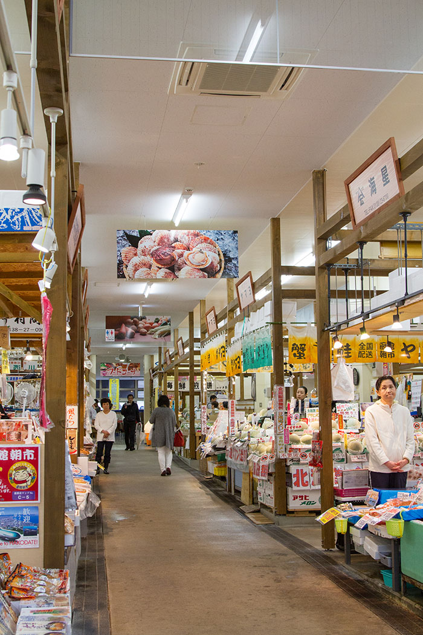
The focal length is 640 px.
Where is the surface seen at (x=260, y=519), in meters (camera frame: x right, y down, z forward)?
(0.67, 2.78, 8.87)

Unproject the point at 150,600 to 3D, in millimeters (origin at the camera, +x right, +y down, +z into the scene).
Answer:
(-509, 2351, 5340)

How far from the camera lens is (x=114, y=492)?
11758 millimetres

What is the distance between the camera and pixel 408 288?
5453 mm

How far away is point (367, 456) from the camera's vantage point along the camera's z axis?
26.6 ft

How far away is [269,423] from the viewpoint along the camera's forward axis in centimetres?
1169

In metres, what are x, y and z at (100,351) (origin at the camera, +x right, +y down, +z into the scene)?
(-5.69, 1.72, 33.00)

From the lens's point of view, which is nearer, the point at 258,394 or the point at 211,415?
the point at 211,415

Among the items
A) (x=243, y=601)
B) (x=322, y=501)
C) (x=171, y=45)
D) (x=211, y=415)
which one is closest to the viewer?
(x=171, y=45)

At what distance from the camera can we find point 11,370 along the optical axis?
13.0 m

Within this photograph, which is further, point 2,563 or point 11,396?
point 11,396

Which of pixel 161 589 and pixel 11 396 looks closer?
pixel 161 589

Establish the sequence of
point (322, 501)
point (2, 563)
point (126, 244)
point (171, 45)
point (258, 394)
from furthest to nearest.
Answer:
point (258, 394)
point (126, 244)
point (322, 501)
point (171, 45)
point (2, 563)

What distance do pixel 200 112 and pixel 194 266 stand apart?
9.75 feet

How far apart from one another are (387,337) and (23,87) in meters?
6.81

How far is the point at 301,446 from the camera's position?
902 centimetres

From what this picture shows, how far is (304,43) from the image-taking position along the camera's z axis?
14.8 ft

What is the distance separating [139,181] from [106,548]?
440 centimetres

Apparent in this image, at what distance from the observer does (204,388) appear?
15641mm

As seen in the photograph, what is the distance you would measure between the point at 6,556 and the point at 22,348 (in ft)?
26.3

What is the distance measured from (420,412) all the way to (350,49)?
11.2 meters

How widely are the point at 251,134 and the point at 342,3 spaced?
2.21 meters

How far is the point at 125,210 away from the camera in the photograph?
30.6 feet
